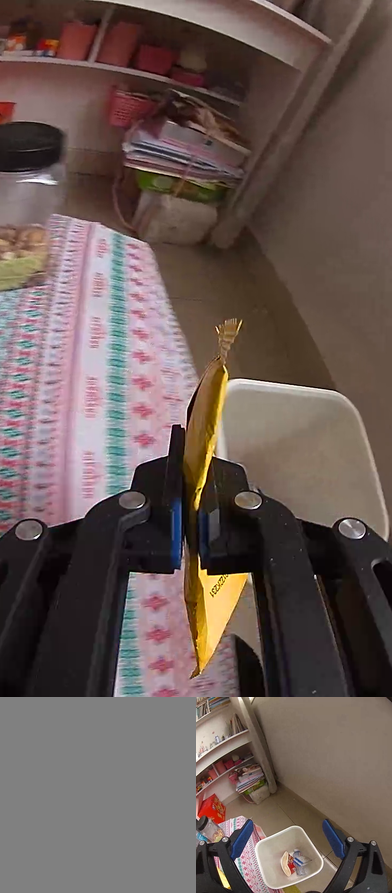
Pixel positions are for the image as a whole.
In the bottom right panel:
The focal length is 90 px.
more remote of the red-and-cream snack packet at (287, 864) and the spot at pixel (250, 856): the red-and-cream snack packet at (287, 864)
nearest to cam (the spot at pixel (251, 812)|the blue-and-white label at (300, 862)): the blue-and-white label at (300, 862)
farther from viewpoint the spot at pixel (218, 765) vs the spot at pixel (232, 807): the spot at pixel (232, 807)
